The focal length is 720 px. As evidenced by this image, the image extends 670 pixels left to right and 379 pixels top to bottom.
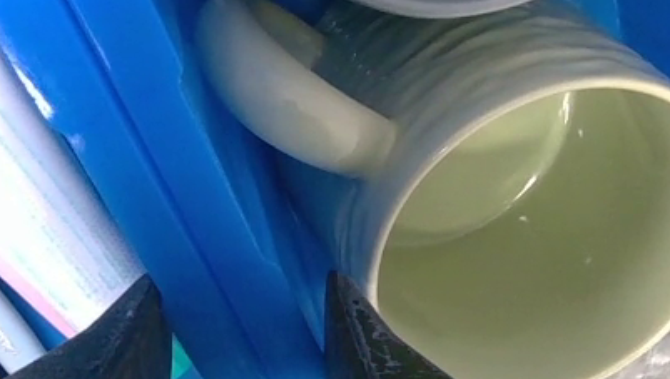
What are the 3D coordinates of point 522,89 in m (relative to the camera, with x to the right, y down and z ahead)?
(0.035, -0.019, 0.141)

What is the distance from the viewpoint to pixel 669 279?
18.1cm

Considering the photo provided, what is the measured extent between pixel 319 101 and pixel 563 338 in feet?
0.32

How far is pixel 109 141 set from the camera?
0.11 m

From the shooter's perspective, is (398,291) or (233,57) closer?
(233,57)

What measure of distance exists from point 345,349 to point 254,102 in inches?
2.27

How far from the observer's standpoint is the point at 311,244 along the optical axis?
0.18 metres

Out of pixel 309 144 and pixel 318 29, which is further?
pixel 318 29

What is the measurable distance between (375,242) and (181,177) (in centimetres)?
4.6

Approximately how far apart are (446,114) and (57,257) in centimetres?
12.5

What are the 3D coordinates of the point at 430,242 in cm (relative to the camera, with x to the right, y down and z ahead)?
(2.7, 1.6, 21.3)

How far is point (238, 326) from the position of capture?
0.430 ft

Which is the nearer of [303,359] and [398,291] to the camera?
[303,359]

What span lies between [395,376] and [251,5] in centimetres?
10.1

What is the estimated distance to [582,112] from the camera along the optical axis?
195 millimetres

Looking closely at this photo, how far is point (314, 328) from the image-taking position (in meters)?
0.14

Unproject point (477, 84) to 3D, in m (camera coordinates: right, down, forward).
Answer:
(0.028, -0.021, 0.146)

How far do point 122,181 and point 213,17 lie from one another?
0.171 feet

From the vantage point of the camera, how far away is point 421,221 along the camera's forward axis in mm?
210

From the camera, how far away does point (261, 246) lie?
12.7cm

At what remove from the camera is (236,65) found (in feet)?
0.47
